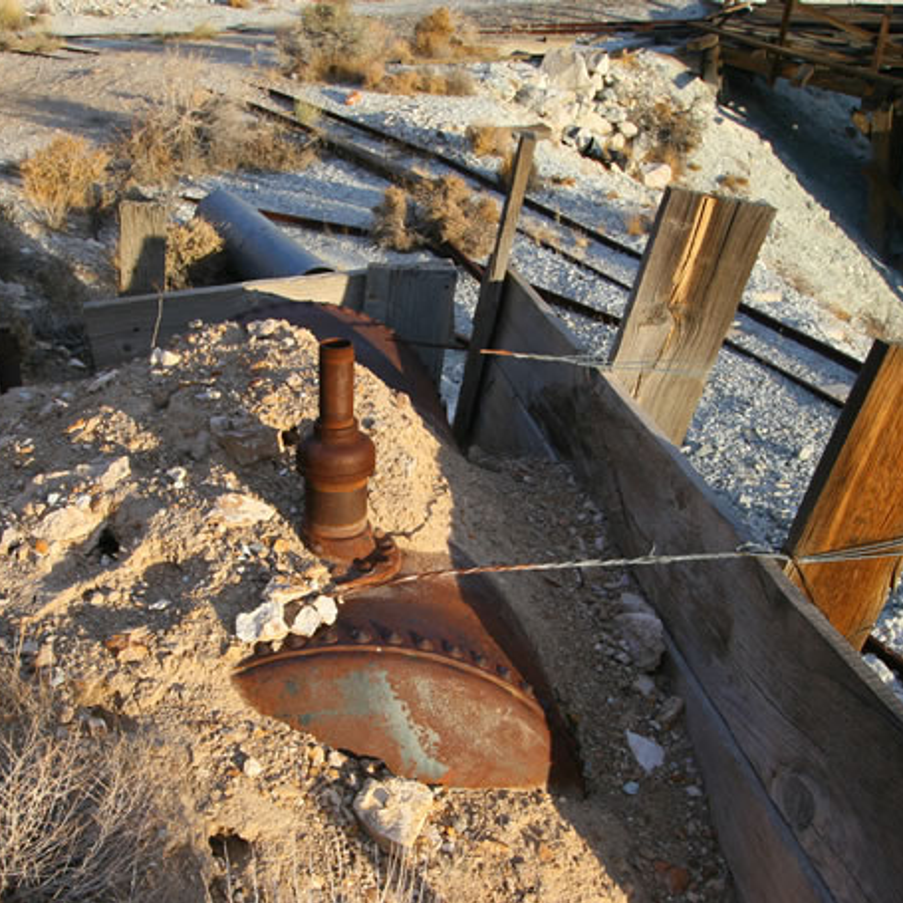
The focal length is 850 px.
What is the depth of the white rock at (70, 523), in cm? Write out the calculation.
Edges: (34, 537), (99, 513)
Real size: about 23.8 cm
Apparent size = sqrt((99 - 34)^2 + (537 - 513)^2) = 69 px
Depth = focal length * real size / apparent size = 850 * 23.8 / 69 = 293.2 cm
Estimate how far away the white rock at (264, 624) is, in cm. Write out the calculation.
Edges: (234, 622), (288, 622)
Real size: about 16.0 cm
Apparent size = 288 - 234 = 54 px
Depth = focal length * real size / apparent size = 850 * 16.0 / 54 = 251.9 cm
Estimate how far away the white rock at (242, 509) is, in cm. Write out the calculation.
Edges: (210, 511), (276, 515)
Real size: about 22.5 cm
Apparent size = sqrt((276 - 210)^2 + (515 - 511)^2) = 66 px
Depth = focal length * real size / apparent size = 850 * 22.5 / 66 = 289.8 cm
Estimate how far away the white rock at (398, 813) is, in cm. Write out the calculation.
Edges: (356, 793), (428, 824)
Real size: about 21.2 cm
Apparent size = sqrt((428 - 356)^2 + (824 - 793)^2) = 78 px
Depth = focal length * real size / apparent size = 850 * 21.2 / 78 = 231.0 cm
